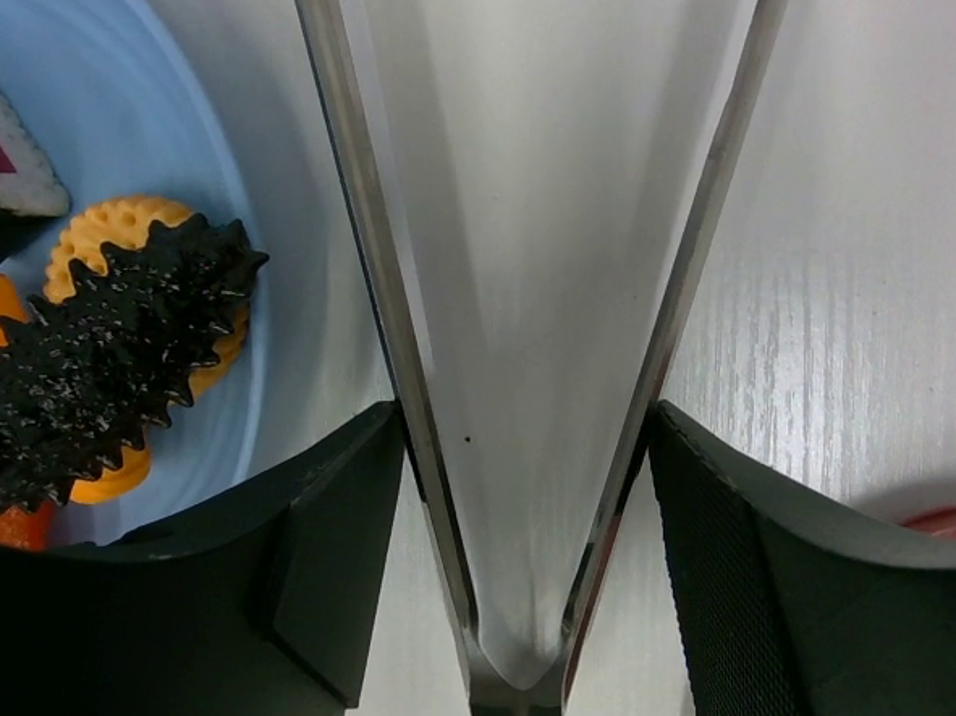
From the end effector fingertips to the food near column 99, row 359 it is 85 mm.
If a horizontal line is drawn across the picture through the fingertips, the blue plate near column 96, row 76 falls above it.
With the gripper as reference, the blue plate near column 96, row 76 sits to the left.
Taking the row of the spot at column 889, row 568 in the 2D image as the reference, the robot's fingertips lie above it.
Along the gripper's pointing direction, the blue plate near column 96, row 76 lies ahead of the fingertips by 60 mm.
